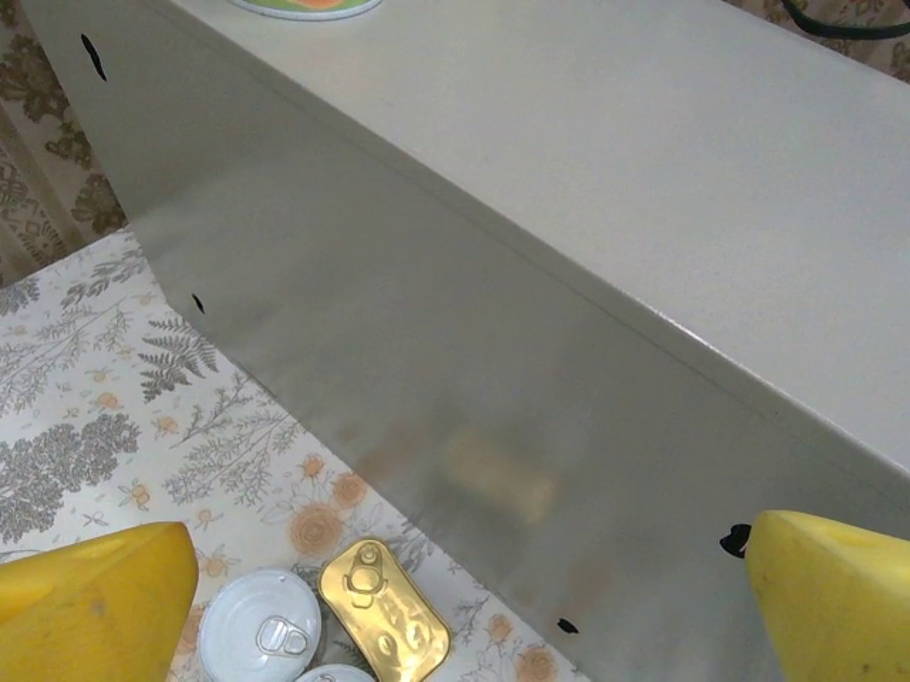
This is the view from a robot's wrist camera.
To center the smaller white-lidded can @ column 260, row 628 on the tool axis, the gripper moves 12.9 centimetres left and 24.4 centimetres down.
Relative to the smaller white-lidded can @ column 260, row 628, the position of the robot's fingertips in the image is higher.
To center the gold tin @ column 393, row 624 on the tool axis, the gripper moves 4.7 centimetres left and 26.1 centimetres down.
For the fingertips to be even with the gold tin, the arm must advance 18.1 centimetres.
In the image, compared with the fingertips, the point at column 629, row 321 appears higher.
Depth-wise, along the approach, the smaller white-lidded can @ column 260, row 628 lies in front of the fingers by 16.4 centimetres.
